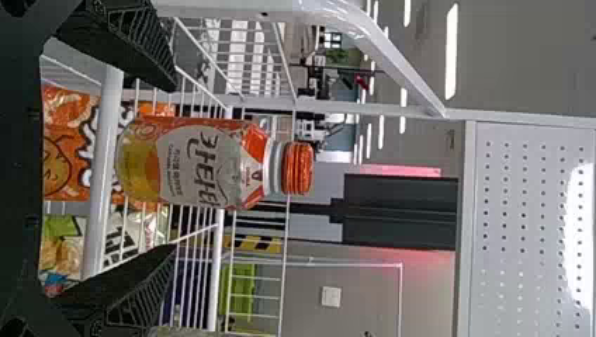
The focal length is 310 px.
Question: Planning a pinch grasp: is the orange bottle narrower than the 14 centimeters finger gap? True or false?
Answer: true

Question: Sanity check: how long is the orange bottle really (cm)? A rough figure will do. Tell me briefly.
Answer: around 13 centimeters

